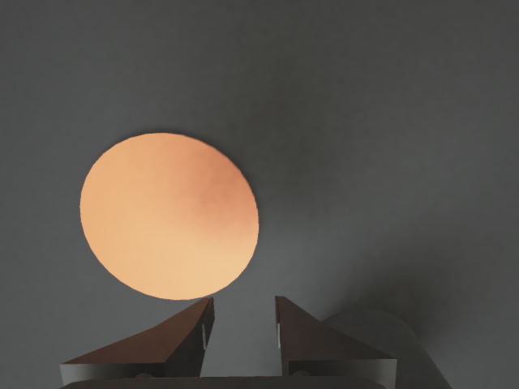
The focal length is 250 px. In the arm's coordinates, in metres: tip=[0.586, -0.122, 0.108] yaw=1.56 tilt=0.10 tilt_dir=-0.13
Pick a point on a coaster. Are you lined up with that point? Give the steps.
Coaster: pixel (169, 215)
Where the gripper would land: (250, 257)
Error right in the picture ~ -0.043 m
Error up in the picture ~ 0.029 m
Picture right, in the arm's axes = (cos(yaw), sin(yaw)) = (cos(1.56), sin(1.56)) = (0.011, 1.000)
Picture up, in the arm's axes = (-sin(yaw), cos(yaw)) = (-1.000, 0.011)
Move = error right * picture right + error up * picture up = -0.043 * (0.011, 1.000) + 0.029 * (-1.000, 0.011) = (-0.029, -0.043) m
Target = tip + move = (0.586, -0.122) + (-0.029, -0.043) = (0.557, -0.165) m
Length of the move = sqrt((-0.029)**2 + (-0.043)**2) = 0.052 m
Lined up (within 0.02 m)? 0.052 >= 0.02, so no
